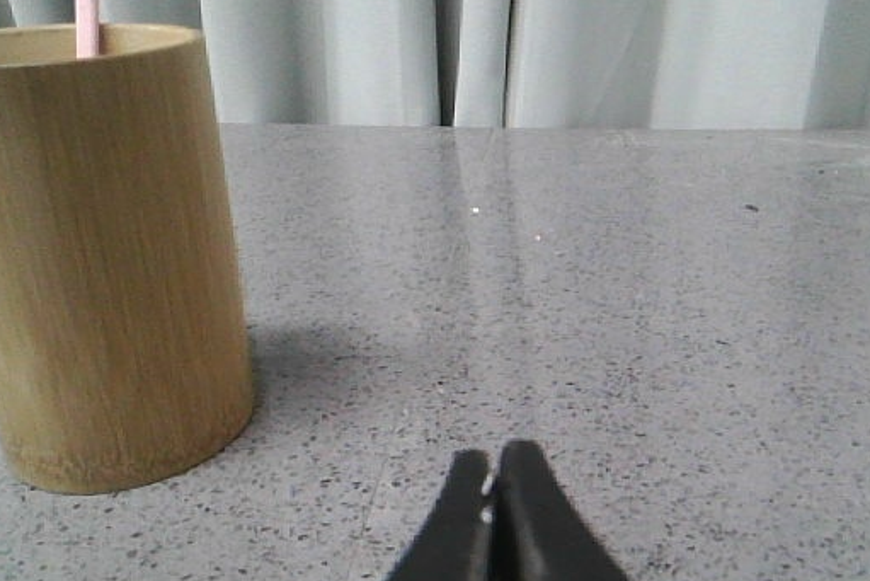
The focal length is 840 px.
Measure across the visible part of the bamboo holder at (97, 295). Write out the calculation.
Actual size ≈ 14.9 cm
Edge pixels: (63, 25), (121, 488)
Size in pixels = √((121 - 63)² + (488 - 25)²) = 467 px
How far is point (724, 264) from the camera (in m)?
0.41
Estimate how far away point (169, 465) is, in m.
0.26
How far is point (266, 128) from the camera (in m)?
0.67
